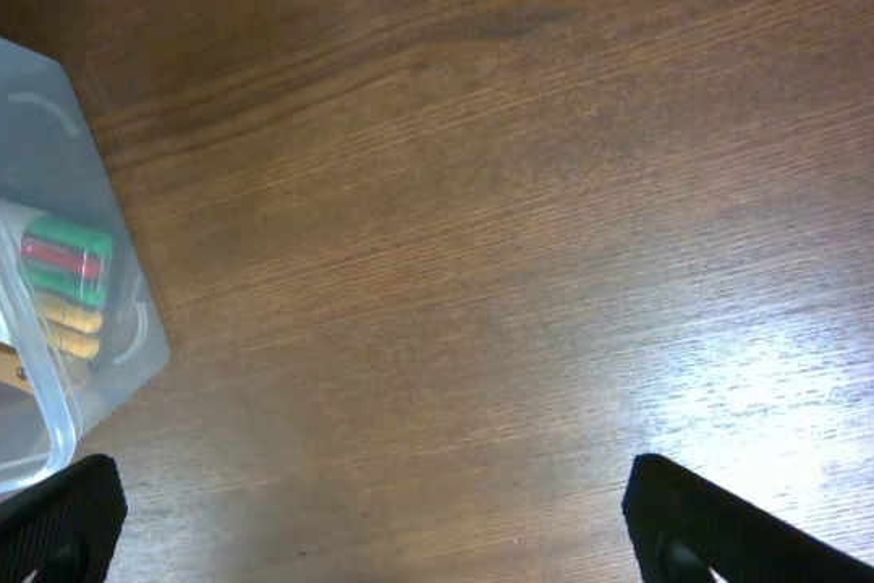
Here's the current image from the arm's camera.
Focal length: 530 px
the container near (26, 306) horizontal side vs hand: Left
depth of the container near (26, 306): 18.0 cm
